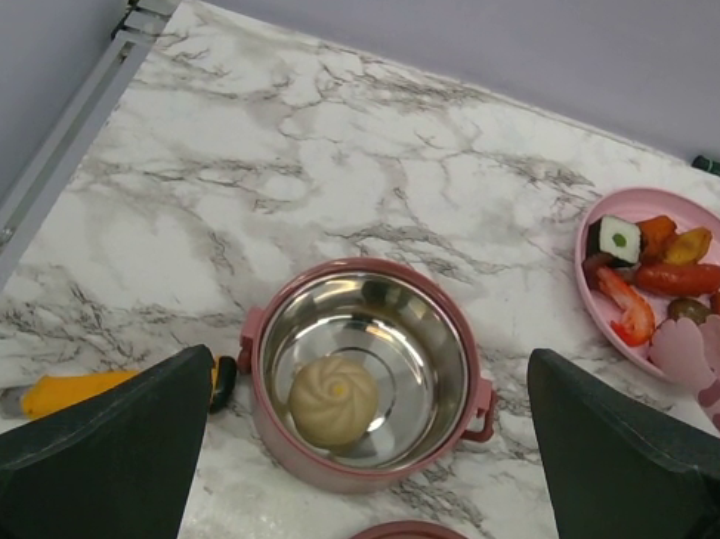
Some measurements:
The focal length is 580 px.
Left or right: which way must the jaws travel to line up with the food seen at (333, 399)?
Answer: left
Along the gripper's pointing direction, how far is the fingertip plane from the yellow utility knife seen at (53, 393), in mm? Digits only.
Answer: 97
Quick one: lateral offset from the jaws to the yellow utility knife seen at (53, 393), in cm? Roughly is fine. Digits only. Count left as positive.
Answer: 20
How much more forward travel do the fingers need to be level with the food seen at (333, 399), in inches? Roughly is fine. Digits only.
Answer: 4
